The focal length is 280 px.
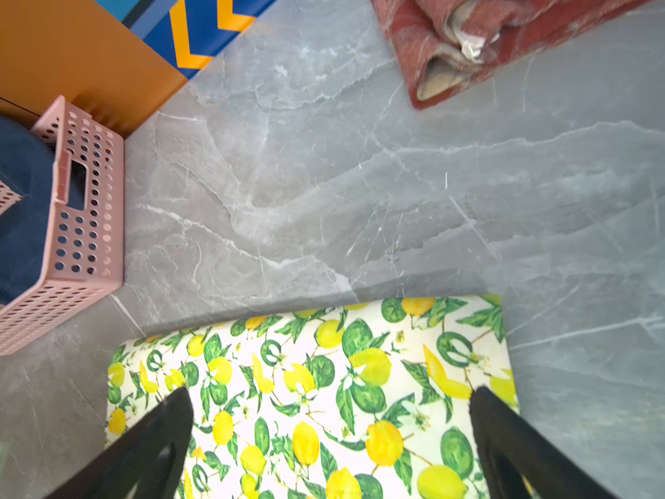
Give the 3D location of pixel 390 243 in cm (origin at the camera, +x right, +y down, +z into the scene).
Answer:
(4.4, -0.5, 21.3)

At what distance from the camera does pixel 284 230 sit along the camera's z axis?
0.853 feet

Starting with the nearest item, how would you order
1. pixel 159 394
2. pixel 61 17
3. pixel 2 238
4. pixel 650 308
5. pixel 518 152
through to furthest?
pixel 650 308
pixel 518 152
pixel 159 394
pixel 61 17
pixel 2 238

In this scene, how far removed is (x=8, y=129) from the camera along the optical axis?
0.37 meters

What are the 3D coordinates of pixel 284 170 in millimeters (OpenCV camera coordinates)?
(-48, -73, 274)

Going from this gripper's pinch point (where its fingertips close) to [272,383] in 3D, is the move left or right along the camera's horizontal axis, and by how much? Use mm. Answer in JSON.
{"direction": "left", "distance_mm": 44}

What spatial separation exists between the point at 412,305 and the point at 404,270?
0.04m

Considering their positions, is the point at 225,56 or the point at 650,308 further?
the point at 225,56

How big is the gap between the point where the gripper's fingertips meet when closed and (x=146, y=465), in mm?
51

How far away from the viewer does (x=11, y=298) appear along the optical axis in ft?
1.33

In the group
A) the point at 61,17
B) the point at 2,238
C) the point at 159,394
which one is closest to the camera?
the point at 159,394

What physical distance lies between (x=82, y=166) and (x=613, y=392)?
555 millimetres

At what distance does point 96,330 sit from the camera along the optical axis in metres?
0.37

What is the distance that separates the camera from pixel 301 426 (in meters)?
0.20

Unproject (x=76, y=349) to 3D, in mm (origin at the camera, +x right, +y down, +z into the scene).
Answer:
(-351, 128, 384)

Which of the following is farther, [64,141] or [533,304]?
[64,141]

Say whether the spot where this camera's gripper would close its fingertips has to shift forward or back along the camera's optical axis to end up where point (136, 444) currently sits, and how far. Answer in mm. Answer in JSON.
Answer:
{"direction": "back", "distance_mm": 25}

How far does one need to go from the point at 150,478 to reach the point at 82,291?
1.177ft

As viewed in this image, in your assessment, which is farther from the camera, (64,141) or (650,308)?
(64,141)

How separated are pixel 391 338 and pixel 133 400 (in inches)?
10.41

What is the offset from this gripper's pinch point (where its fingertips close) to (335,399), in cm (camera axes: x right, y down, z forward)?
(0.4, 4.5, 9.3)

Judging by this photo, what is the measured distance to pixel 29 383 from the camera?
42.6 cm

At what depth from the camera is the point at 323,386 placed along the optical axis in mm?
193

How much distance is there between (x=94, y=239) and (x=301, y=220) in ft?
0.92

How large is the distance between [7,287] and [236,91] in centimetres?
43.1

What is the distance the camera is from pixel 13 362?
0.47m

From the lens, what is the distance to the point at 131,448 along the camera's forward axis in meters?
0.07
